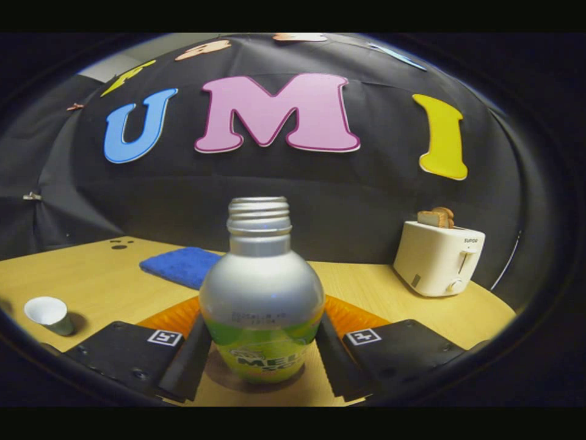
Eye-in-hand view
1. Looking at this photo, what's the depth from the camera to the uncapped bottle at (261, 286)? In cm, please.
8.3 cm
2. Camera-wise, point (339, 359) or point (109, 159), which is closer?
point (339, 359)
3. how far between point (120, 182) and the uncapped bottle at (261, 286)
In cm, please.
72.3 cm
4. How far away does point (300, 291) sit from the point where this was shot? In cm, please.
8.9 cm
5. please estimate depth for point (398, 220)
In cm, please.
46.7 cm
